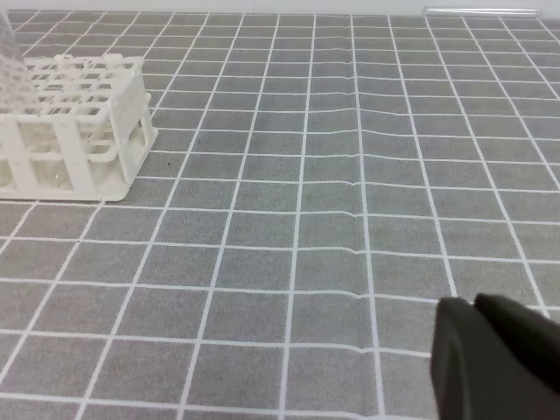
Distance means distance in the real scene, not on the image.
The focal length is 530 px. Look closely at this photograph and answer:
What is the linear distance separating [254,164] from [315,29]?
0.323m

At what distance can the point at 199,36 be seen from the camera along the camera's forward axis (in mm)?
656

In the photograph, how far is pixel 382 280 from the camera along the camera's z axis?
0.321 meters

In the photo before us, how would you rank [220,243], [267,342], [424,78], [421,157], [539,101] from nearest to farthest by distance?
[267,342], [220,243], [421,157], [539,101], [424,78]

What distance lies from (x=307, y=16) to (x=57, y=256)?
19.91 inches

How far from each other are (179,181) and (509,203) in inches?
9.50

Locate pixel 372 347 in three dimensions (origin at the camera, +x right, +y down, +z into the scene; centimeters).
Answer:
(5.4, 6.5, 28.2)

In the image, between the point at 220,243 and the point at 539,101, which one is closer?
the point at 220,243

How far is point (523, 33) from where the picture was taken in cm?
64.7

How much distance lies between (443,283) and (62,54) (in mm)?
509

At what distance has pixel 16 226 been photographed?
0.370 m

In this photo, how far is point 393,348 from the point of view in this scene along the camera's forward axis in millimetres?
281

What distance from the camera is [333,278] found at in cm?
32.2

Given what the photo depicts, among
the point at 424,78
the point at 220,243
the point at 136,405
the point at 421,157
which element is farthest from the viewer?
the point at 424,78

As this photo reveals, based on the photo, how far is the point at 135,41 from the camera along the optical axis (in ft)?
2.119

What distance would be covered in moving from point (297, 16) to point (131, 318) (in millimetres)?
536

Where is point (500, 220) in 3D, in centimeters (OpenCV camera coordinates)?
(15.6, -0.3, 36.4)

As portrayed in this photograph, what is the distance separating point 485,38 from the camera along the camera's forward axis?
0.638 metres

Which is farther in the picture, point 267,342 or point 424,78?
point 424,78

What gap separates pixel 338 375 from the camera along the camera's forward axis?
0.881 feet

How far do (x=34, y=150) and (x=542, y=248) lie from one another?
0.344m

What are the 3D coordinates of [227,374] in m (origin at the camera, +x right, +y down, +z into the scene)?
(-0.022, 0.076, 0.271)

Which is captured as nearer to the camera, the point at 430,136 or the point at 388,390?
the point at 388,390
